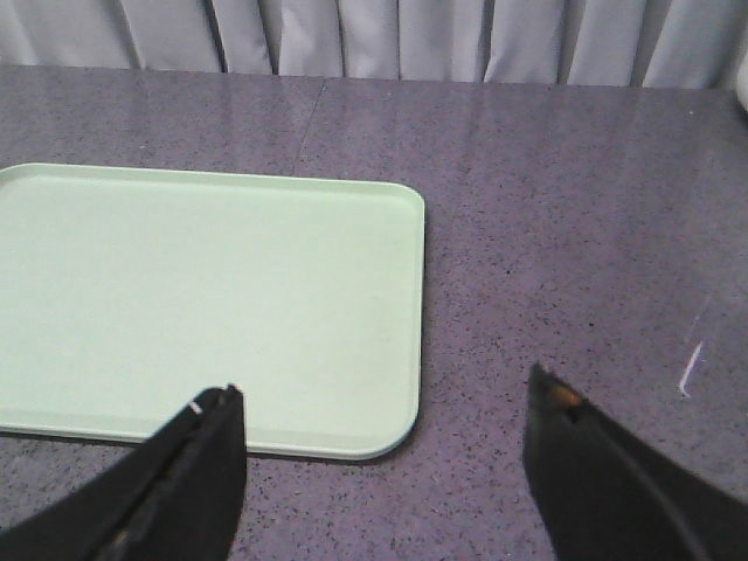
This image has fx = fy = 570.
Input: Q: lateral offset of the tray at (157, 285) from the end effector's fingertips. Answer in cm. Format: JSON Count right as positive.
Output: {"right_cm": -15.4}
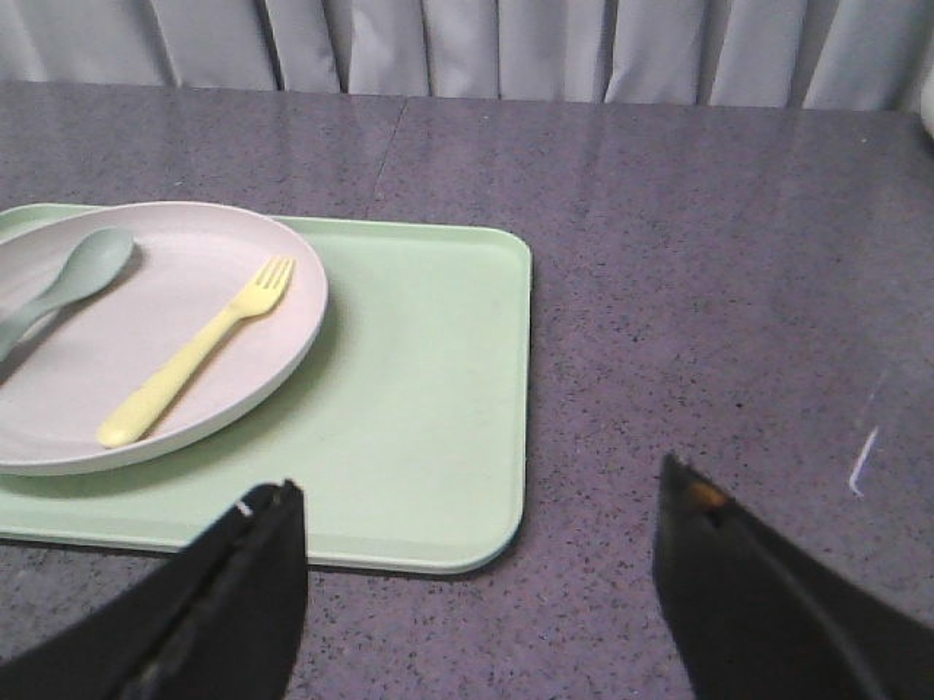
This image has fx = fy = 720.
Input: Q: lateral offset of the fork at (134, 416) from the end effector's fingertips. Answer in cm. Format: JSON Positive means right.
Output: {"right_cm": -16.6}
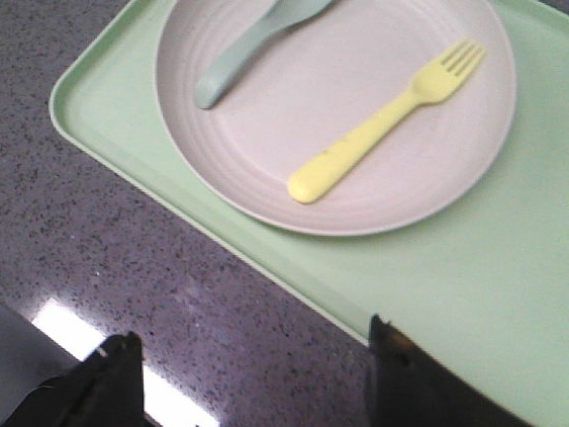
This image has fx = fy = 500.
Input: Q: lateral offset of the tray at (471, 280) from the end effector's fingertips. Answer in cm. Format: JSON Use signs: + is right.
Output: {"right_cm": 13.2}
